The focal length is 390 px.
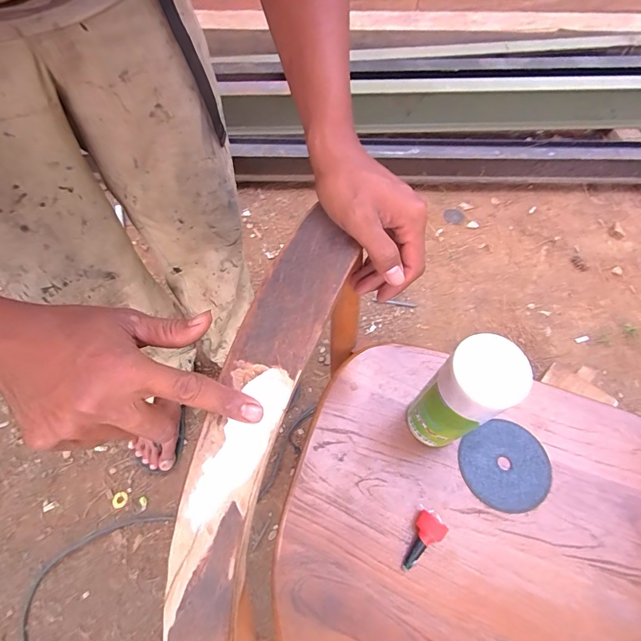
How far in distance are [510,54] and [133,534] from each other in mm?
2033

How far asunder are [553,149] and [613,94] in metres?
0.588

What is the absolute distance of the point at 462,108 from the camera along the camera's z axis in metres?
1.550

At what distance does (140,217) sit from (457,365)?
0.504 m

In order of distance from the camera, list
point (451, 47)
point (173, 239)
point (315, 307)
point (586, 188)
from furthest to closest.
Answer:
point (451, 47) → point (586, 188) → point (173, 239) → point (315, 307)

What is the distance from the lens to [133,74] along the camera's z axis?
0.428 metres

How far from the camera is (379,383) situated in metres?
0.507

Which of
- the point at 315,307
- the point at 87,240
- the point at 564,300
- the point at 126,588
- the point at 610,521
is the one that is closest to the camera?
the point at 315,307

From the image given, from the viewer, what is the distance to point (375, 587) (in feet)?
1.326

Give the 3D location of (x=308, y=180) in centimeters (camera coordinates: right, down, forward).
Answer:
(-4.2, -47.9, 134.2)

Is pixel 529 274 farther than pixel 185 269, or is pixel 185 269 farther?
pixel 529 274

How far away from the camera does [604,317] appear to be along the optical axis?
1111mm

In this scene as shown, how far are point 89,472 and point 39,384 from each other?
79.4cm

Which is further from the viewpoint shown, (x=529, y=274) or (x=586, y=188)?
(x=586, y=188)

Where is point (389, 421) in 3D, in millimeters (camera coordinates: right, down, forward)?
(85, 125, 484)

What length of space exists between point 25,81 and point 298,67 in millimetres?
273

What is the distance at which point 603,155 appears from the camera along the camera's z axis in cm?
142.6

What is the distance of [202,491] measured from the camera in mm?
233

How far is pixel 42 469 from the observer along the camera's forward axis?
887mm

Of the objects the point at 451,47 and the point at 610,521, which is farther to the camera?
the point at 451,47

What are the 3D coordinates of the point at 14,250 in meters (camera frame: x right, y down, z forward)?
(-0.375, -0.085, 0.480)

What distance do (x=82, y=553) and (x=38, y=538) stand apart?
10.6 cm

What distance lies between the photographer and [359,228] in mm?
301
